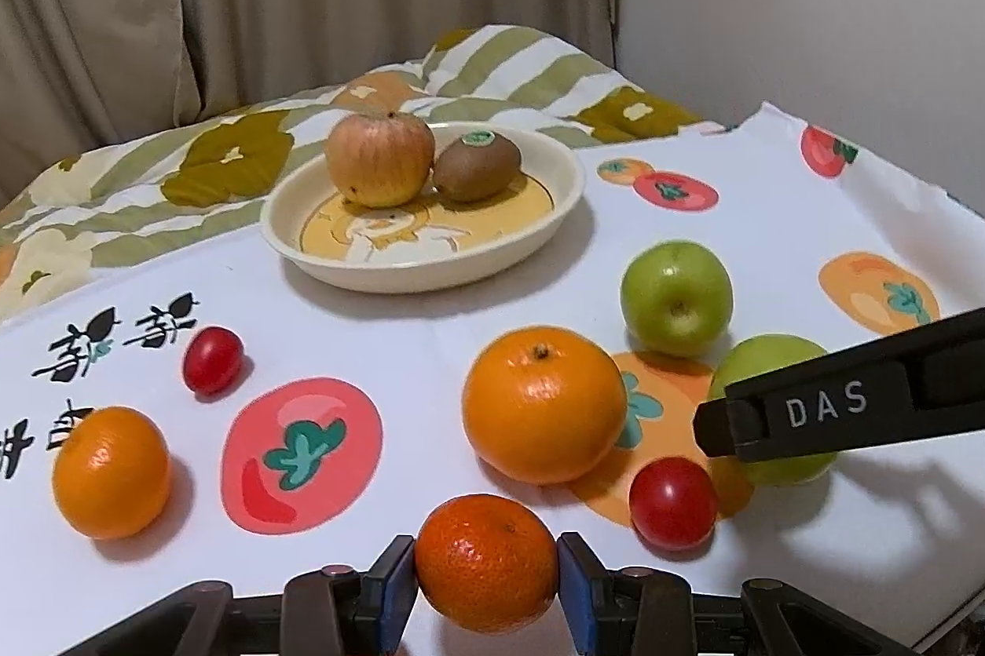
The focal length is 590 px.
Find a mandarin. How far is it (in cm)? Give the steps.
Pixel: (486, 563)
Endpoints: (487, 494), (487, 634)
Size in pixels = 634 − 494 = 140 px
Real size ≈ 3.4 cm
Depth = focal length × real size ÷ size in pixels = 590 × 3.4 ÷ 140 = 14.3 cm
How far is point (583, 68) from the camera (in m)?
0.96
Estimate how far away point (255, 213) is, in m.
0.76
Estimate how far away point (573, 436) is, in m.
0.20
